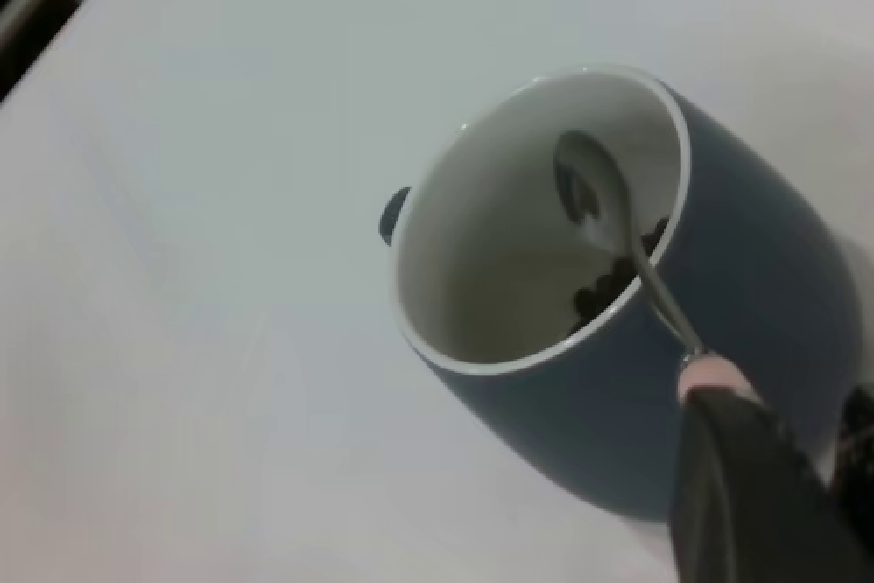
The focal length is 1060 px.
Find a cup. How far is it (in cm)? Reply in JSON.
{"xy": [493, 263], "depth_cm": 26.5}
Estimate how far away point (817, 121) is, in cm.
30.4
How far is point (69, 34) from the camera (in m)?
0.762
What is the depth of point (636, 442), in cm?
22.3
